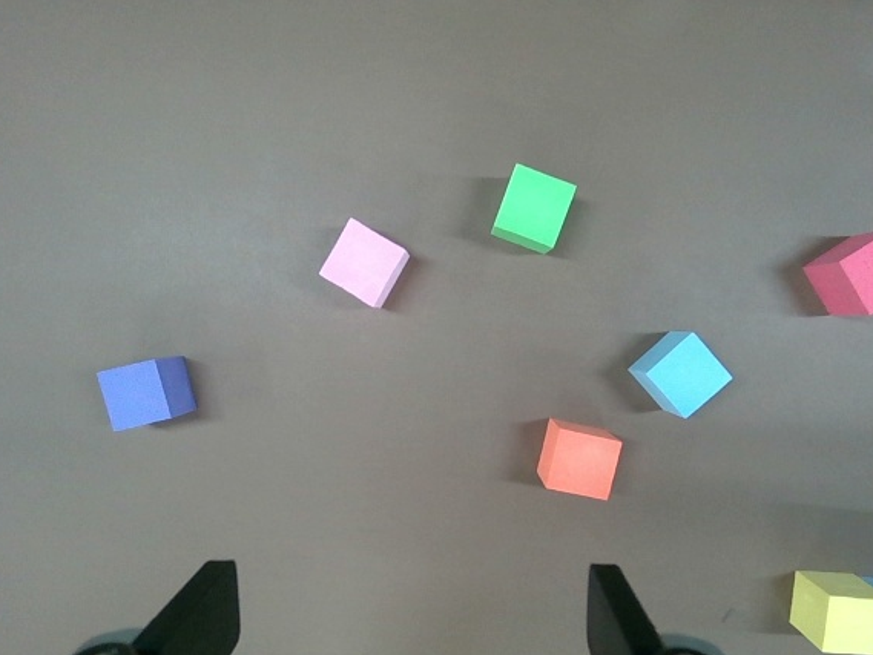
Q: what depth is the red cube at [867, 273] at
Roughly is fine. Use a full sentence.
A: The scene depth at the red cube at [867, 273] is 55cm.
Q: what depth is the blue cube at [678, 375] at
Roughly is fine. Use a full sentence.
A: The scene depth at the blue cube at [678, 375] is 56cm.
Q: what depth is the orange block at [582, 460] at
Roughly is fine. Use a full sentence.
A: The scene depth at the orange block at [582, 460] is 57cm.
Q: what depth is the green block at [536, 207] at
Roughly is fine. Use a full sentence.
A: The scene depth at the green block at [536, 207] is 55cm.
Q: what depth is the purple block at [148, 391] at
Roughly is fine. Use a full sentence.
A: The scene depth at the purple block at [148, 391] is 58cm.
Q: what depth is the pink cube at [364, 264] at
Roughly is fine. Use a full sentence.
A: The scene depth at the pink cube at [364, 264] is 56cm.
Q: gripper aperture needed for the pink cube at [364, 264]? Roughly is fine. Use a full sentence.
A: The physical width of the pink cube at [364, 264] comes out to 7cm.
